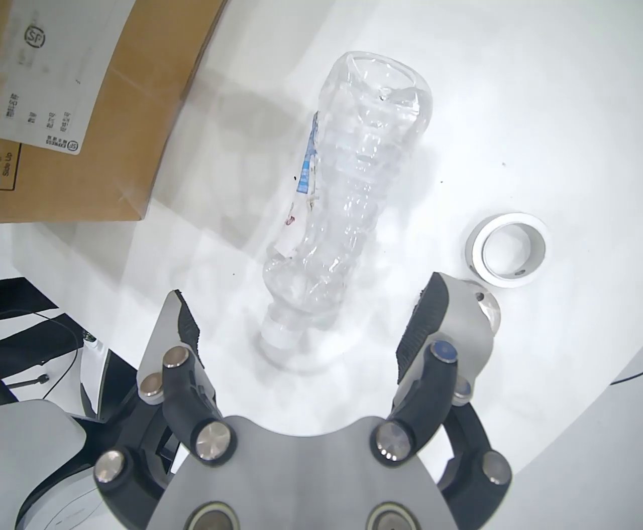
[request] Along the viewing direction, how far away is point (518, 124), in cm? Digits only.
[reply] 15.0
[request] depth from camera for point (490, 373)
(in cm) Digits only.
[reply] 18.8
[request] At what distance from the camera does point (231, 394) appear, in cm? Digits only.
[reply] 25.7
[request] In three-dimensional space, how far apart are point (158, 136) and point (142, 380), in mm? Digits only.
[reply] 218
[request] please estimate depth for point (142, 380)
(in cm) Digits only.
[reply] 7.4
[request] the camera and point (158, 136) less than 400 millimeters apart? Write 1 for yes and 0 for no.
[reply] 1
